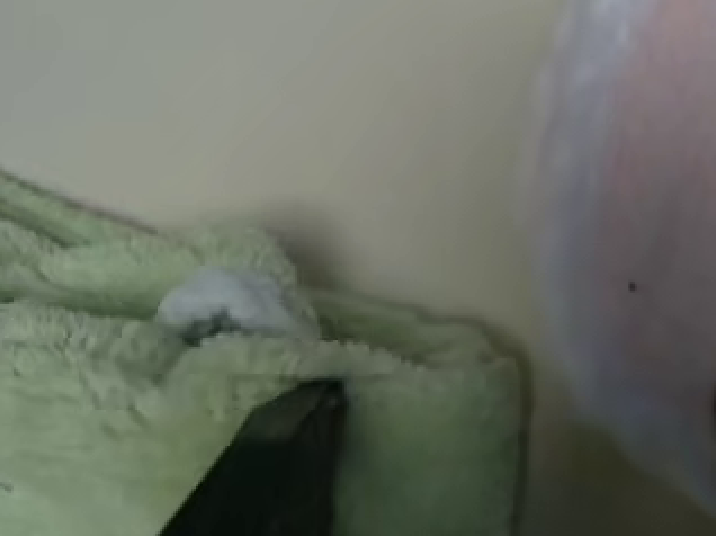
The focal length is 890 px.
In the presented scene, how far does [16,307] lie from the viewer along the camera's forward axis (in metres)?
0.152

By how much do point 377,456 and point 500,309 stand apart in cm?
4.5

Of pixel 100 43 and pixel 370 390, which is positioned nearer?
pixel 370 390

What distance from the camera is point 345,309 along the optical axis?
0.569 ft

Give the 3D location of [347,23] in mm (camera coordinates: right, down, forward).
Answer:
(-2, -49, 184)

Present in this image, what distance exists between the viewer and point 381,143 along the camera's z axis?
179mm

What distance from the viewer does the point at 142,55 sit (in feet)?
0.703

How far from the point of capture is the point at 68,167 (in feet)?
0.740

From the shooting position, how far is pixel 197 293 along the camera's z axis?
0.146 meters

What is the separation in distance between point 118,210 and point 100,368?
0.270 feet

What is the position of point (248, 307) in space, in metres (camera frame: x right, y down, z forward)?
(-0.017, 0.007, 0.142)

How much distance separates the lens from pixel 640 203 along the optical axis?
15.0 centimetres

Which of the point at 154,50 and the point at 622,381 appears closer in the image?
the point at 622,381

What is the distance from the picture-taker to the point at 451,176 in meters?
0.170

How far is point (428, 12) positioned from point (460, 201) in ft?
0.125

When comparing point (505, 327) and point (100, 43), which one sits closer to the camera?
point (505, 327)

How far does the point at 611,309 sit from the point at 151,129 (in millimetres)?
116

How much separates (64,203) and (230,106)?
5.2cm

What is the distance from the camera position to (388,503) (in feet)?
0.435

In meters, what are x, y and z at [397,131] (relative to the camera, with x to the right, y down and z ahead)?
(0.008, -0.027, 0.177)

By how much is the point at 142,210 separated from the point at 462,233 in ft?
0.270
